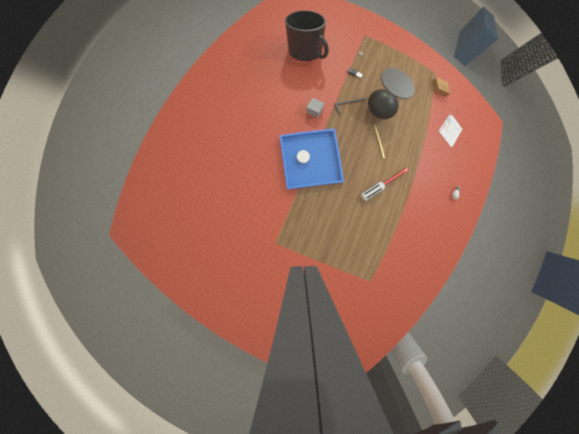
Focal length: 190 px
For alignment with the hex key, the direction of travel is right.
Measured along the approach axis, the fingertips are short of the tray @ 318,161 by 12 in.
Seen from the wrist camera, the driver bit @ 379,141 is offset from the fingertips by 7 in to the right.
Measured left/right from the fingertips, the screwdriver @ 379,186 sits 7 in to the right.
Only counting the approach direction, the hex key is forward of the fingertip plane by 14 in.
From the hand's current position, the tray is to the right.
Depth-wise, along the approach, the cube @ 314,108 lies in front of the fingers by 13 in.
